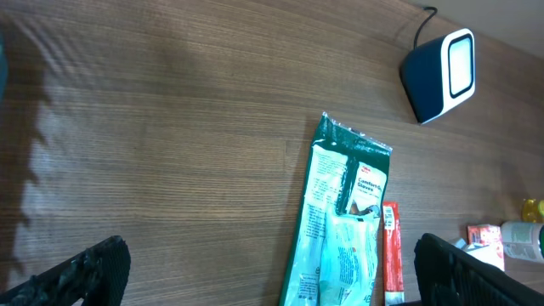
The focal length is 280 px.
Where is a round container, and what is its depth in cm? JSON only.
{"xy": [522, 234], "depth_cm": 47.8}
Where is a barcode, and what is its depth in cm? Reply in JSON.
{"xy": [388, 209], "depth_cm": 39.9}
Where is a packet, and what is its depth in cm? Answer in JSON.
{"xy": [333, 257], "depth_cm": 31.6}
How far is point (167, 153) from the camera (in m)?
0.292
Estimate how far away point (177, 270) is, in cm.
27.9
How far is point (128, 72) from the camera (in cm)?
28.8
